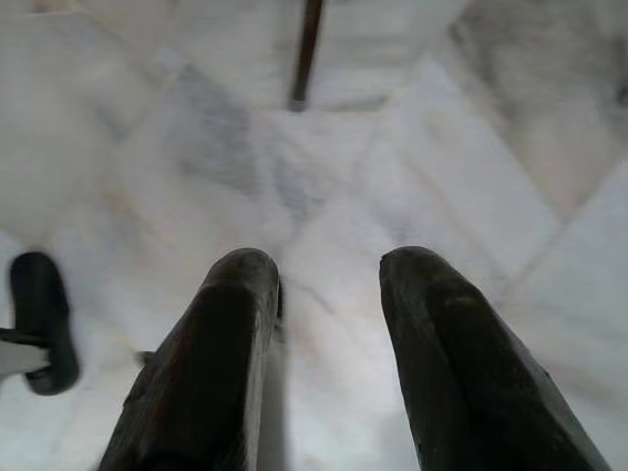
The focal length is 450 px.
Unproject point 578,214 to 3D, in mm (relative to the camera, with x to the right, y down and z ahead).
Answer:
(390, -31, 663)

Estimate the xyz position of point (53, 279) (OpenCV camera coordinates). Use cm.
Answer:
(-36.7, 6.2, 61.2)

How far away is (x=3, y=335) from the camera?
50.4cm

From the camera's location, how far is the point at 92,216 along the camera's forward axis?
24.37 inches

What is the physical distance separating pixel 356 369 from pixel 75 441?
16.54 inches

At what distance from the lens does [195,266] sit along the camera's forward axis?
0.63m

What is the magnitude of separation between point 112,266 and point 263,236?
21.8 cm

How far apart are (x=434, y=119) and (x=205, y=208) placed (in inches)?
13.91

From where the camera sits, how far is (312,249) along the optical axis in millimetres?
642

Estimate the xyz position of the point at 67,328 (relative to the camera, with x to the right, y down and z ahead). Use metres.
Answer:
(-0.351, 0.132, 0.617)

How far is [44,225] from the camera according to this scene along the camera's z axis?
0.61 metres

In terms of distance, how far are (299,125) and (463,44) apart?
0.26 metres

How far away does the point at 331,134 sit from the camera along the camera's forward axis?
63.6cm

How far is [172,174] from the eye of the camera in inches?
24.56

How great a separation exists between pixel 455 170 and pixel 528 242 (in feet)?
0.50

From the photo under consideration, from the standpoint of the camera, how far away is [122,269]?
2.051 feet

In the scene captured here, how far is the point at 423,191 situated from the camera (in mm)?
648

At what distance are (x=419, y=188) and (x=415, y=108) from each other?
0.380ft
